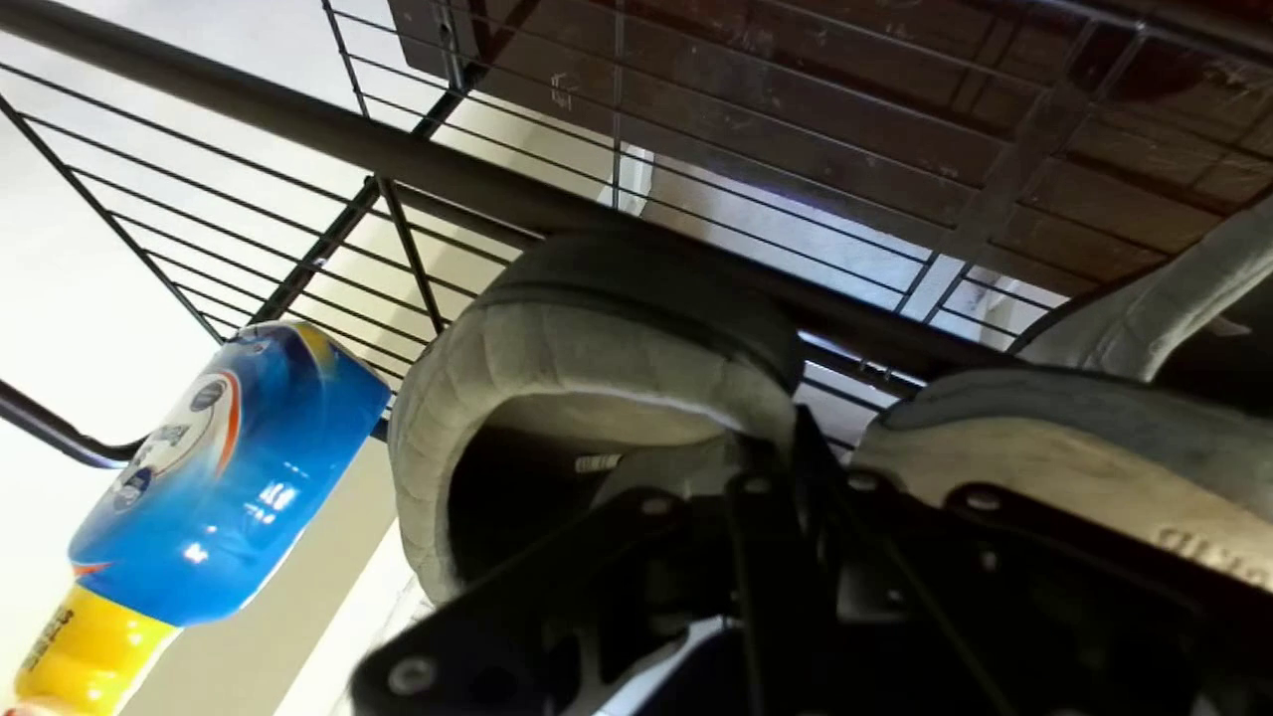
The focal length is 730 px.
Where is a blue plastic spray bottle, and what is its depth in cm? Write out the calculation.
Pixel: (230, 477)
Edges: (112, 483), (257, 593)
Span in pixels = √((257 − 112)² + (593 − 483)²) = 182 px
Real span ≈ 8.5 cm
Depth = focal length × real span ÷ span in pixels = 730 × 8.5 ÷ 182 = 34.1 cm
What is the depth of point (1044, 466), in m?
0.148
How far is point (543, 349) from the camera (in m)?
0.151
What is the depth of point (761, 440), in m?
0.147
